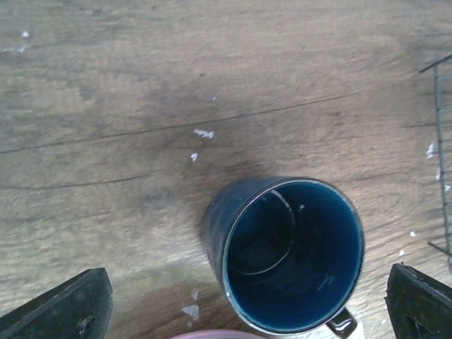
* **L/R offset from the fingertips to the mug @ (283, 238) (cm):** 3.0 to the right
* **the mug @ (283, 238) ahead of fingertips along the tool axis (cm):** 13.2
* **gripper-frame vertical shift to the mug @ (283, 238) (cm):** 8.0 down
